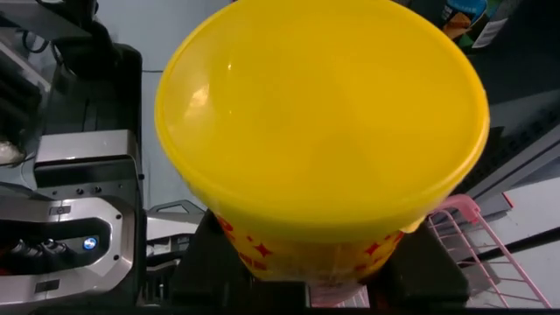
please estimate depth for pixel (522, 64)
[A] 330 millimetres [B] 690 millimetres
[A] 330 millimetres
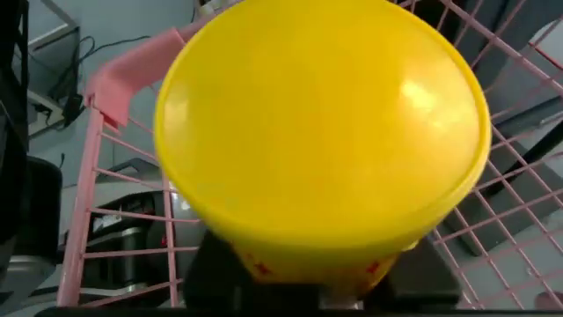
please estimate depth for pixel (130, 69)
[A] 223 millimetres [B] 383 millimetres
[A] 223 millimetres
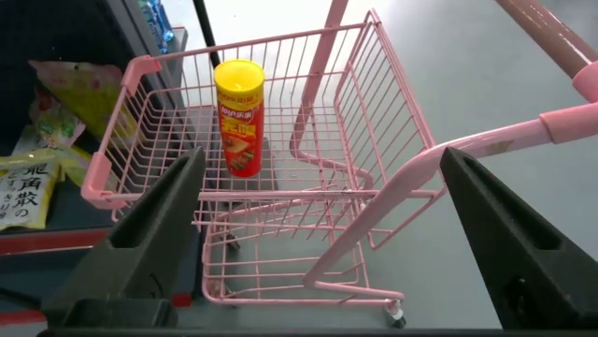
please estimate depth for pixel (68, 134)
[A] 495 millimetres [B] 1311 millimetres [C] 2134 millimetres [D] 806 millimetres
[A] 495 millimetres
